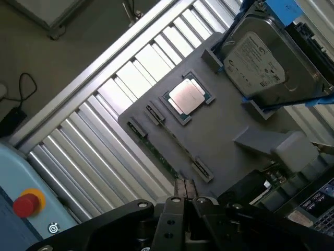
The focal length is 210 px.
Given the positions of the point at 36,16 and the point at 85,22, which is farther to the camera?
the point at 85,22

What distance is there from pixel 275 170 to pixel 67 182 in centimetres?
30.9

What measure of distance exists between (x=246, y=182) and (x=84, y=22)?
1.258 meters

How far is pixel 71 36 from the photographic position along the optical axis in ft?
3.832

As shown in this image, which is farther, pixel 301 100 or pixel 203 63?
pixel 203 63

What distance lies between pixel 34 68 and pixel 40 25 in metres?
0.265

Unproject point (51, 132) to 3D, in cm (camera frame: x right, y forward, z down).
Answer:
(-18.5, 32.8, 0.8)

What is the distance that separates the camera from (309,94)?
187 millimetres

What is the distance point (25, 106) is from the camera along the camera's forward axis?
1.201m

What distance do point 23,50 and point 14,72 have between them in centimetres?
14.0

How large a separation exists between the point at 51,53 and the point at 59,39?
9.5 centimetres

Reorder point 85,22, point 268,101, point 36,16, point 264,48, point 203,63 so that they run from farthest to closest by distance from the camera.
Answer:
point 85,22, point 36,16, point 203,63, point 268,101, point 264,48

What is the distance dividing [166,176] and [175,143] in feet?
0.182

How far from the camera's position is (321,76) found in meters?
0.164

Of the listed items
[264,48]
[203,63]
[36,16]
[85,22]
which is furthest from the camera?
[85,22]

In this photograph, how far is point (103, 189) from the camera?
0.330 metres

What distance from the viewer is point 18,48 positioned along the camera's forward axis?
118.1cm

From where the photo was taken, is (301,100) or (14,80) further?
(14,80)

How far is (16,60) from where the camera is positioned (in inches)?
46.65

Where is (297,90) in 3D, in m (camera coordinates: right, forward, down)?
(0.126, 0.195, -0.036)

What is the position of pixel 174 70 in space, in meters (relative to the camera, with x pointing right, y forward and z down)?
(0.012, 0.313, -0.087)

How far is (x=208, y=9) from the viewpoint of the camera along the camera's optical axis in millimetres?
317

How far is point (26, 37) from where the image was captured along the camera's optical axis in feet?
3.858
